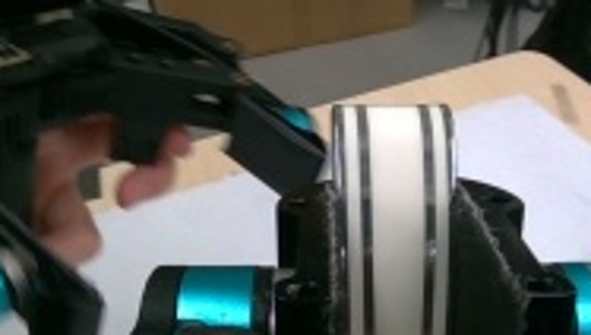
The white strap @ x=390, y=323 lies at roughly 91mm from the camera.
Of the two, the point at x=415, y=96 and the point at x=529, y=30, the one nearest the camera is the point at x=415, y=96.
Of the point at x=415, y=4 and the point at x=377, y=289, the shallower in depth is the point at x=377, y=289.
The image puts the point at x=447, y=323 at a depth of 91mm.
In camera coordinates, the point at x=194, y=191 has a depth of 511mm.
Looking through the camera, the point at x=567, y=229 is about 448mm away.
